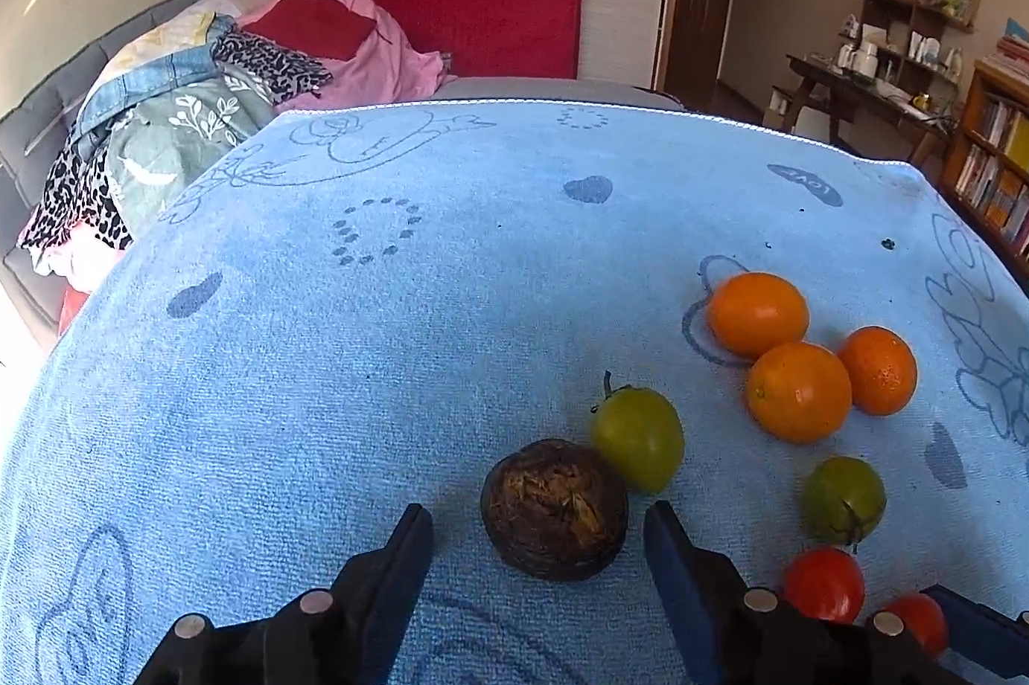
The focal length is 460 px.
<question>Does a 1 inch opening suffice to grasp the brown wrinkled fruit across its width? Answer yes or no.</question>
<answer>no</answer>
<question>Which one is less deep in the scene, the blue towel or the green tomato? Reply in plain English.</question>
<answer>The green tomato, by the look of it.</answer>
